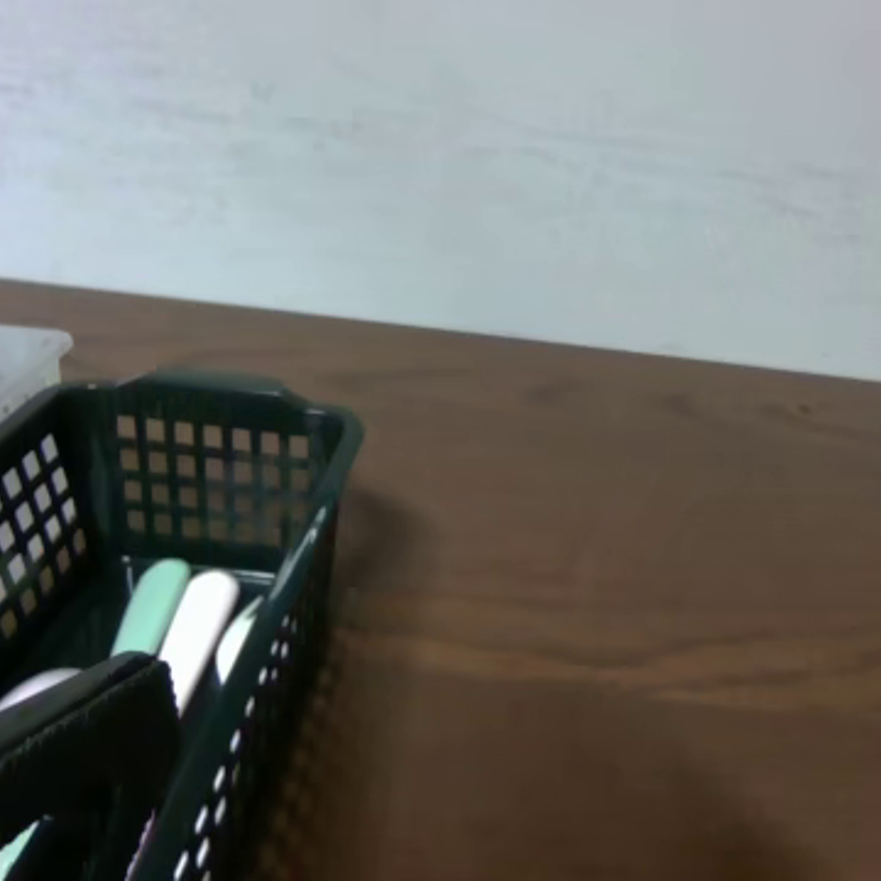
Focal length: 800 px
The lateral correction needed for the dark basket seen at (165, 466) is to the left.
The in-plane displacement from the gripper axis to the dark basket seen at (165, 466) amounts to 16.0 cm left and 7.9 cm down.
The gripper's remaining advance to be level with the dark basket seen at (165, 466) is 22.5 cm.
